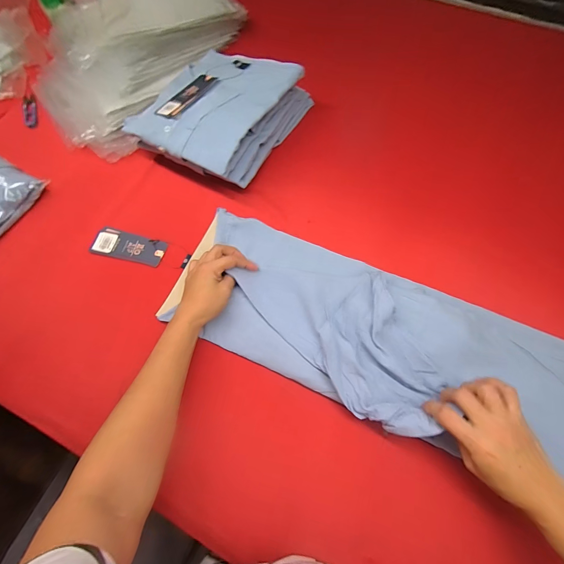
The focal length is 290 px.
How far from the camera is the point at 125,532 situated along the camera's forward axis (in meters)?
0.258

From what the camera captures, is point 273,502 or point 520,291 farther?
point 520,291

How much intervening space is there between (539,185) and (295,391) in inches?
23.55

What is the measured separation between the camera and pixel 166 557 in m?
0.416

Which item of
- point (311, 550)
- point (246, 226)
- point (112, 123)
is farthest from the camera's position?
point (112, 123)

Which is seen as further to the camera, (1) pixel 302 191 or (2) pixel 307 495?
(1) pixel 302 191

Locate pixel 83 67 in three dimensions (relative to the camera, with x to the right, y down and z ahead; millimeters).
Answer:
(-392, -423, 579)

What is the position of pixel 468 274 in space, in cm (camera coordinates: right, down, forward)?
(34.6, -1.4, 54.5)

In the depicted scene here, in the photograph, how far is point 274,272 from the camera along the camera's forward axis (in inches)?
17.73

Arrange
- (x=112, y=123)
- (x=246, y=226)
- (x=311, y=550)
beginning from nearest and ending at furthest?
(x=311, y=550), (x=246, y=226), (x=112, y=123)

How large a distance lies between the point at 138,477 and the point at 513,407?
39.2 centimetres

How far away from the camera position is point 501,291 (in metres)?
0.528

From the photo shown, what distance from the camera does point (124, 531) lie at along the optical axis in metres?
0.259

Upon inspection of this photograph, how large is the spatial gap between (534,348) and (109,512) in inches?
21.29

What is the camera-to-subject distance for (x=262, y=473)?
1.245ft

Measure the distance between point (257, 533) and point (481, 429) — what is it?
28.2cm

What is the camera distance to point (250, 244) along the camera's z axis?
47.7 centimetres

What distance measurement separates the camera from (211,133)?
46.4cm

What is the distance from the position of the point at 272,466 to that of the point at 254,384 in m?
0.104

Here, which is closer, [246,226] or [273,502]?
[273,502]

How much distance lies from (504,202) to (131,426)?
0.706 meters

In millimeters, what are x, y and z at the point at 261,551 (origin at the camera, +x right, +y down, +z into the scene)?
(-24, 315, 344)

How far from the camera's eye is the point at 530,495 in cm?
27.2
